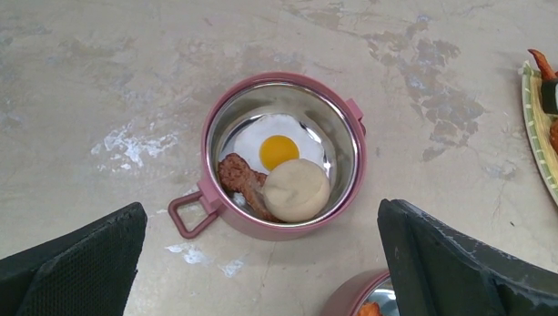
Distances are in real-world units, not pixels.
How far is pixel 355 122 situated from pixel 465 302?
0.926 feet

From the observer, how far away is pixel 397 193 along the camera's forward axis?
16.22 inches

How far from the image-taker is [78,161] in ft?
1.200

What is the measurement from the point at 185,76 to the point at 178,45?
3.9 cm

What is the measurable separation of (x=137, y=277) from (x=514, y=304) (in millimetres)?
331

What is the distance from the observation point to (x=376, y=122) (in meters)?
0.435

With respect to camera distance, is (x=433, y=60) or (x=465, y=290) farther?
(x=433, y=60)

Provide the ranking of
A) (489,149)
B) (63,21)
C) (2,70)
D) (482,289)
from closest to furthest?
(482,289) < (2,70) < (63,21) < (489,149)

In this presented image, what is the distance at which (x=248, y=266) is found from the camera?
0.363 m

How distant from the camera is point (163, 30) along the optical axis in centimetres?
42.6

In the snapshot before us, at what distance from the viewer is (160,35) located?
42.3cm

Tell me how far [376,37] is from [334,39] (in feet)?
0.182

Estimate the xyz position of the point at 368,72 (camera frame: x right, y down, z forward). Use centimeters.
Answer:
(10.6, -10.1, 45.6)

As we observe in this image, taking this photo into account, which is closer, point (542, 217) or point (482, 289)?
point (482, 289)

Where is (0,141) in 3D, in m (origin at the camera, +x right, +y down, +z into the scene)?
(-0.254, -0.015, 0.359)

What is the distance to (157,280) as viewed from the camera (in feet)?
1.134

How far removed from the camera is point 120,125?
38.3 centimetres

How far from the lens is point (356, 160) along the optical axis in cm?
35.3

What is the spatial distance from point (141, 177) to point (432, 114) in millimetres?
328

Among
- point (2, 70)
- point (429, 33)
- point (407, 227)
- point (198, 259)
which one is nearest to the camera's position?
point (407, 227)

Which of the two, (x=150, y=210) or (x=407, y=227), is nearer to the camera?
(x=407, y=227)

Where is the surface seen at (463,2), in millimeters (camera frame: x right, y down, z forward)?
(256, -215, 522)

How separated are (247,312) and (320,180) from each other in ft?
0.440
